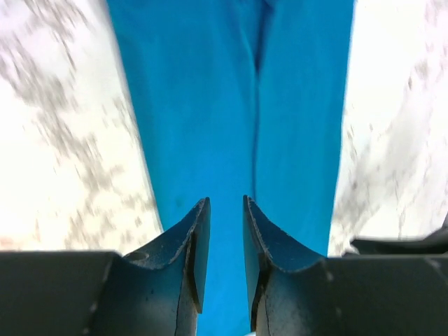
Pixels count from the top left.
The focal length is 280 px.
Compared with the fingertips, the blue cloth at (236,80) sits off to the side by one centimetre to the right.
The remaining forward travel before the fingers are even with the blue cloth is twelve centimetres.
